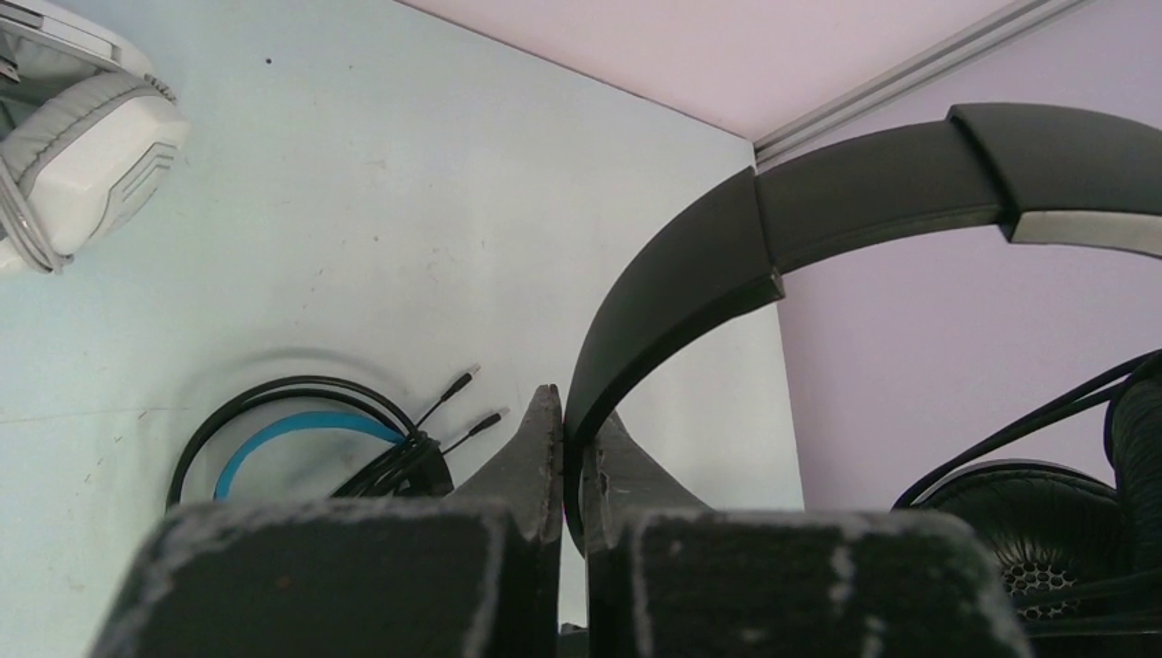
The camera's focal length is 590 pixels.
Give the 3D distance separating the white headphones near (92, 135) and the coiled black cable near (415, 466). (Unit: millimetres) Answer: 280mm.
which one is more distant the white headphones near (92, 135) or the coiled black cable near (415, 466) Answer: The coiled black cable.
